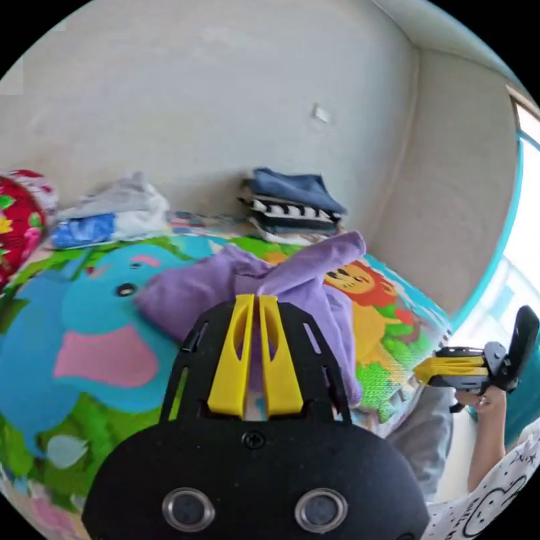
Input: Tell me if the point at column 358, row 345 is farther away than the point at column 340, row 164. True or false?
Output: false
Input: Tell me if the point at column 136, row 387 is farther away than the point at column 363, row 440. True or false?
Output: true
Input: Tell me if the point at column 380, row 174 is farther away than the point at column 391, row 315. True or false?
Output: true
